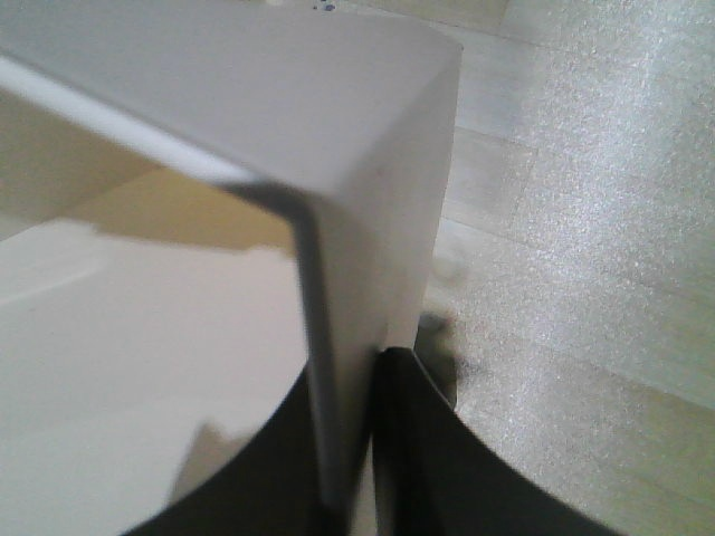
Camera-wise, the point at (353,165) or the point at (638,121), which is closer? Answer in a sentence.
Looking at the point at (353,165) and the point at (638,121), the camera sits closer to the point at (353,165).
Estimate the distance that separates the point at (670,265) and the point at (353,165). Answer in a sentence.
The actual distance between the point at (670,265) and the point at (353,165) is close to 75.6 cm.
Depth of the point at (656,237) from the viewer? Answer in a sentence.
Looking through the camera, the point at (656,237) is about 72.0 cm away.
